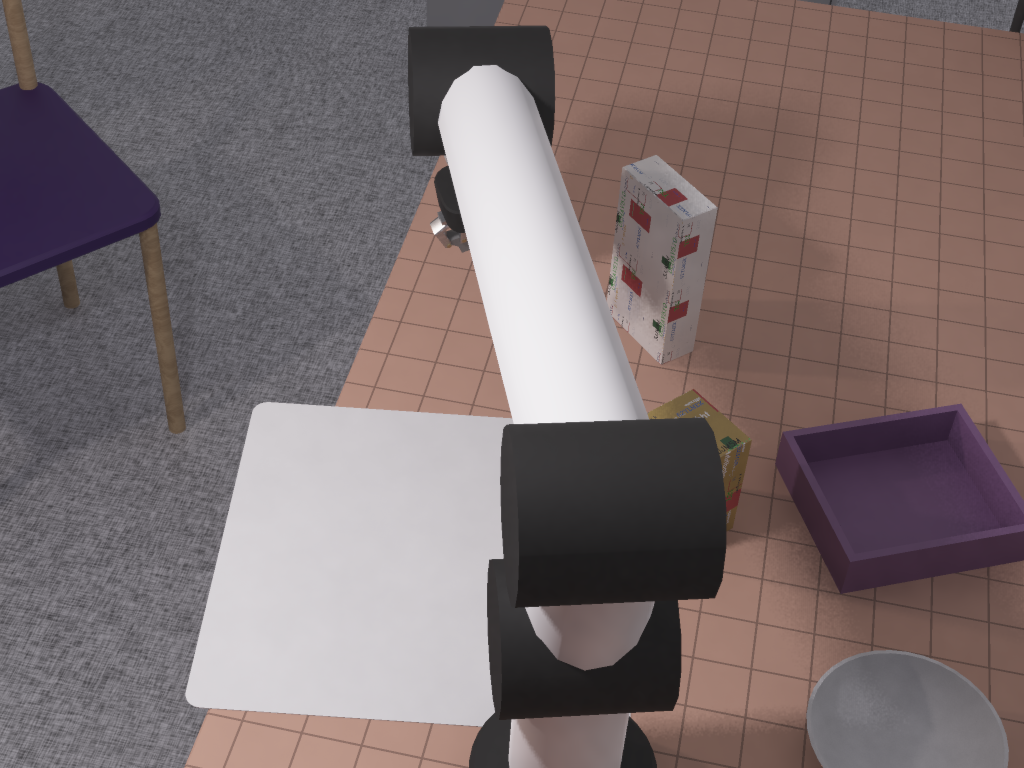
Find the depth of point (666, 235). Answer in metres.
1.42 m
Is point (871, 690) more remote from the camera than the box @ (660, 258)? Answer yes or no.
no
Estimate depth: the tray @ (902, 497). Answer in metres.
1.40 m
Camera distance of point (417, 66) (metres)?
1.25 m
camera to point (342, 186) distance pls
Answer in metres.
3.09 m
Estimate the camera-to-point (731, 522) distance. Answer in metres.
1.36 m
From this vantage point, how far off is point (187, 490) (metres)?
2.50 m
